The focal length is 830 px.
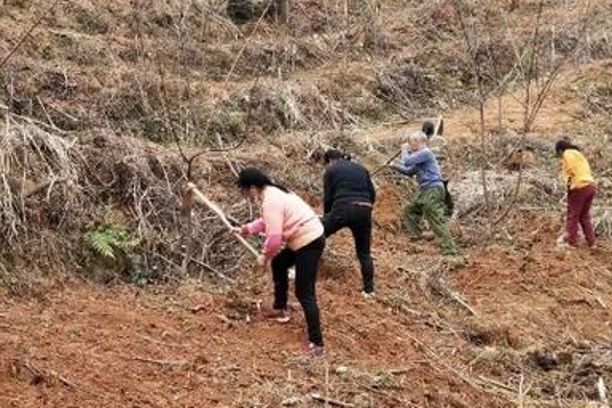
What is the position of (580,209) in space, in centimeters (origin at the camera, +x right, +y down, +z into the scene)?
(278, 6, 872)

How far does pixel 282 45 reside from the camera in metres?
15.1

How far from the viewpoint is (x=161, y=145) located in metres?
8.32

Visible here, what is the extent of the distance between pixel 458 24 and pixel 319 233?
1363 centimetres

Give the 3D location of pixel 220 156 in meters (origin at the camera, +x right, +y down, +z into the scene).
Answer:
(-0.90, -0.50, 8.74)

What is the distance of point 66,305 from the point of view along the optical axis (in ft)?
18.3

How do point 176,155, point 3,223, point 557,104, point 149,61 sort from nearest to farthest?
1. point 3,223
2. point 176,155
3. point 149,61
4. point 557,104

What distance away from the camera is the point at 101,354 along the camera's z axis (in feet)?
16.2

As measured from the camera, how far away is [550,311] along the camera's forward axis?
24.2 ft

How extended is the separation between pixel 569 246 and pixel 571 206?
1.45 feet

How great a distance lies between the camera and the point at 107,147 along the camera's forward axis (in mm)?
7123

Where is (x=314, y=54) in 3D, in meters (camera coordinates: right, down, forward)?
(0.16, -2.76, 15.50)

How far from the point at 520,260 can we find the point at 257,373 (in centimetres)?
414

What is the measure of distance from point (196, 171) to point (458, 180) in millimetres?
3903

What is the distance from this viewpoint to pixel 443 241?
331 inches

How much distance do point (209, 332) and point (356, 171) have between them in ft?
5.84

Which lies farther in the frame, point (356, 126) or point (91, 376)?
point (356, 126)

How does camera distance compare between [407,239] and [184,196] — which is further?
[407,239]

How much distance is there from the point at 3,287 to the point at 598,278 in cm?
558

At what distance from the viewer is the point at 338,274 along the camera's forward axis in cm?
732

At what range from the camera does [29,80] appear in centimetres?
890

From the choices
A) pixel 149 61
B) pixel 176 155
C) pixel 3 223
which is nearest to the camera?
pixel 3 223

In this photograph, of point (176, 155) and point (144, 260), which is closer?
point (144, 260)
